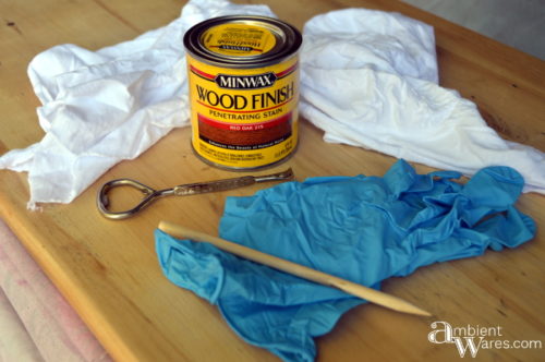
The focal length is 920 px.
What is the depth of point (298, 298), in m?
0.498
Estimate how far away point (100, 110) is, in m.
0.610
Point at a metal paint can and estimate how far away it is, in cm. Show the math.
Location: (243, 89)
Opposite edges: (241, 15), (245, 168)
Span in the image = sqrt((245 - 241)^2 + (168 - 15)^2) = 153 px
Physical span: about 9.5 cm
Distance = focal length * physical span / span in the image = 920 * 9.5 / 153 = 57.1 cm
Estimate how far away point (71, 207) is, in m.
0.575
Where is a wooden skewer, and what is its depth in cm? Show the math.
Location: (294, 269)
Opposite edges: (159, 224), (430, 315)
Span in the image = sqrt((430 - 159)^2 + (315 - 224)^2) = 286 px
Physical span: about 15.6 cm
Distance = focal length * physical span / span in the image = 920 * 15.6 / 286 = 50.2 cm
